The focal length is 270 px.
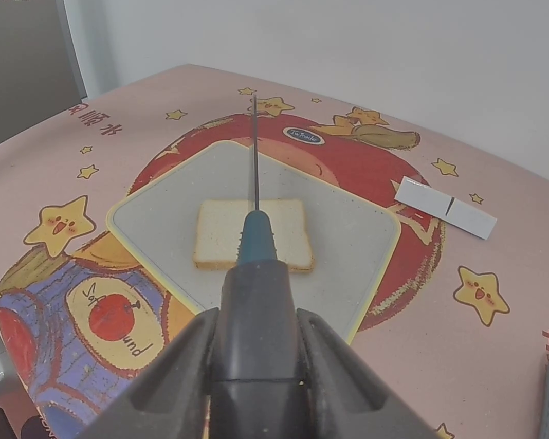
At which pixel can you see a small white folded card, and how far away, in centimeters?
(446,206), 26.4 centimeters

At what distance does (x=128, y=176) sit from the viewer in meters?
0.299

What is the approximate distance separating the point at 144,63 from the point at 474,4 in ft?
2.870

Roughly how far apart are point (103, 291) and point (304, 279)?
170 mm

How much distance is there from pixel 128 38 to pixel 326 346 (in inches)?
38.97

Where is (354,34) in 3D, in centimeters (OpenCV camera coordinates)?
(14.5, -31.3, 38.3)

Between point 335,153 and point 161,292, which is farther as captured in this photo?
point 335,153

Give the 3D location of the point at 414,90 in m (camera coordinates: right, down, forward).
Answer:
(0.244, -0.214, 0.394)

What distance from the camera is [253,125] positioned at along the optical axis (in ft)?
1.287

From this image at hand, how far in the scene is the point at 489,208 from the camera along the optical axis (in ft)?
0.955

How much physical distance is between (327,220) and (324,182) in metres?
0.058

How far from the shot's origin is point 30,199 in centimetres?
25.9

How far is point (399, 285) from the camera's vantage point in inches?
8.78

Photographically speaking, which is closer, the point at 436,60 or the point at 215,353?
the point at 215,353

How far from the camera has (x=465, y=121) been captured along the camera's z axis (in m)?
0.377

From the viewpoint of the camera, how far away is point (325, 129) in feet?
1.295

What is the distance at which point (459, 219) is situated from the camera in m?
0.260

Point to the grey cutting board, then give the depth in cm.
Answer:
[162,215], 25.9 cm

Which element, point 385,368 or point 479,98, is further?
point 479,98

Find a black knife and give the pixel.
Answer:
(256, 160)
